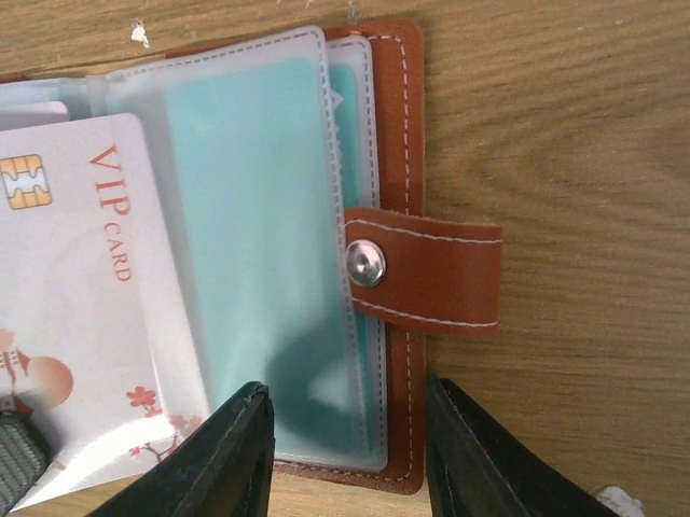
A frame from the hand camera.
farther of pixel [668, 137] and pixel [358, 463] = pixel [358, 463]
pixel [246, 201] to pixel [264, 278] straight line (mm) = 17
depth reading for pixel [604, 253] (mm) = 83
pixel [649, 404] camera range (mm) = 85
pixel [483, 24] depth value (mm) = 83
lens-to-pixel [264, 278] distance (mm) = 92
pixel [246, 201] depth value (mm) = 89
